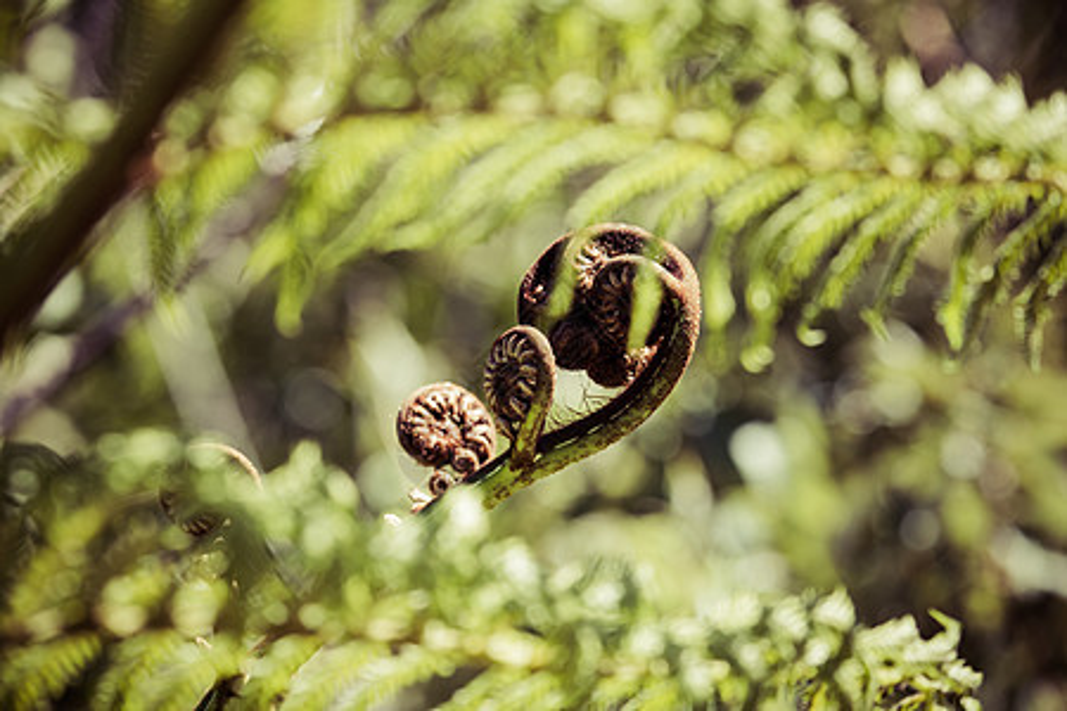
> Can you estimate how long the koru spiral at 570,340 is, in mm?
Roughly 85 millimetres.
